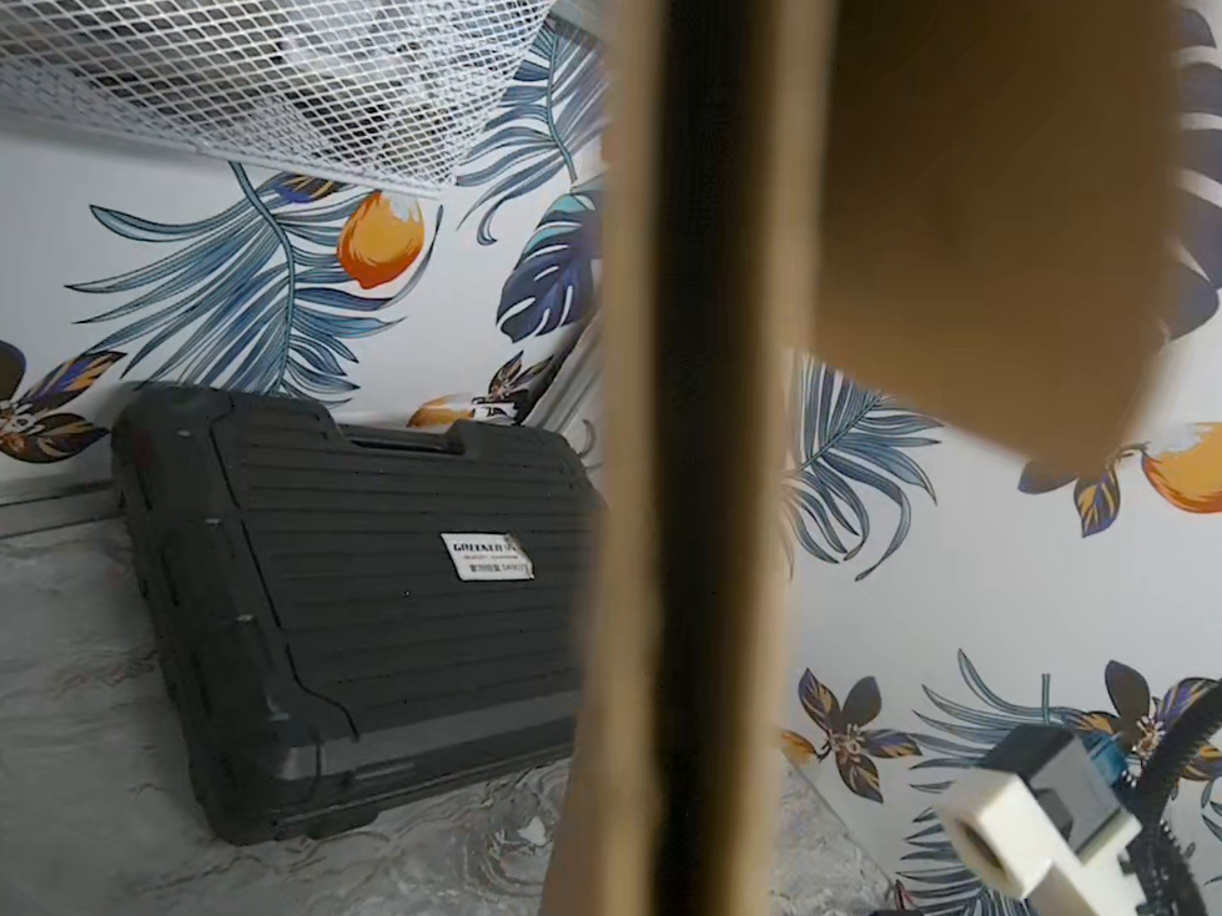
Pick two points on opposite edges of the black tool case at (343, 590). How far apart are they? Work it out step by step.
Actual span ≈ 27.0 cm
Endpoints: (323, 835), (357, 427)
Span in pixels = sqrt((357 - 323)^2 + (835 - 427)^2) = 409 px
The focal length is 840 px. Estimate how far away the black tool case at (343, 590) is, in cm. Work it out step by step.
Distance = focal length * actual span / span in pixels = 840 * 27.0 / 409 = 55.5 cm
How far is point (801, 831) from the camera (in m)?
0.749
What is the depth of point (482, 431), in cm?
71.9
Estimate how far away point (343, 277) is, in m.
0.602
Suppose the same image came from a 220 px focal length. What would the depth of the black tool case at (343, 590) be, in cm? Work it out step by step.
Distance = focal length * actual span / span in pixels = 220 * 27.0 / 409 = 14.5 cm
